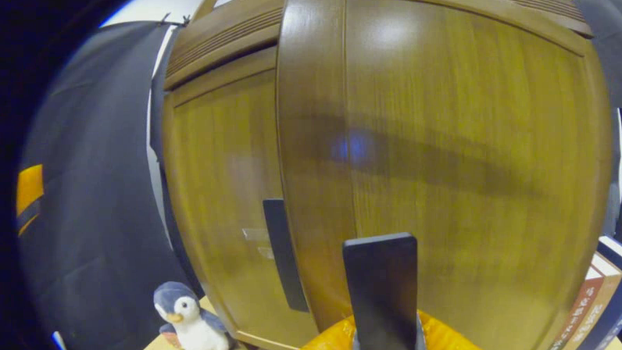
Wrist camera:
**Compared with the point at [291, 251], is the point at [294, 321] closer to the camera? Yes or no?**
no

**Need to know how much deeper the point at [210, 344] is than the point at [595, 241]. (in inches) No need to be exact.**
About 11 in further away.

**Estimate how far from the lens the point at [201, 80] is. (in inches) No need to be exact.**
Its depth is about 11 in.

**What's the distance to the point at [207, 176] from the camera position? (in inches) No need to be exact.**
About 12 in from the camera.

